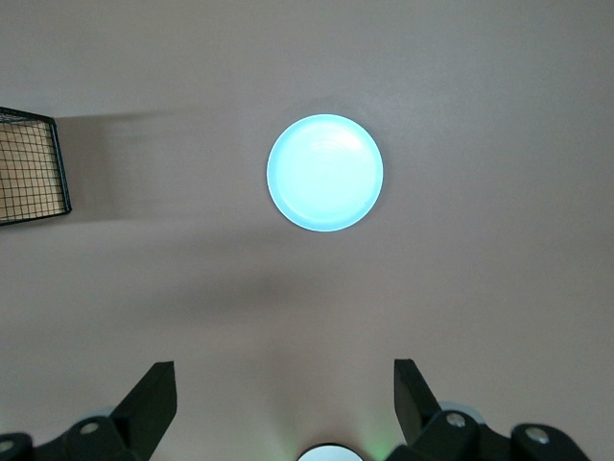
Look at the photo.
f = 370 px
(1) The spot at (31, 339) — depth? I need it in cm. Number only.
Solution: 67.7
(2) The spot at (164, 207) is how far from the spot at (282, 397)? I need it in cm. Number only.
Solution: 40.1
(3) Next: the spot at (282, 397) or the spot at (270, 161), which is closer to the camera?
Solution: spot at (270, 161)
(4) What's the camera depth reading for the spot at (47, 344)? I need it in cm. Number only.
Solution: 67.8
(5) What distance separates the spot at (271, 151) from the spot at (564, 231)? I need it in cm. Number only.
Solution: 50.3
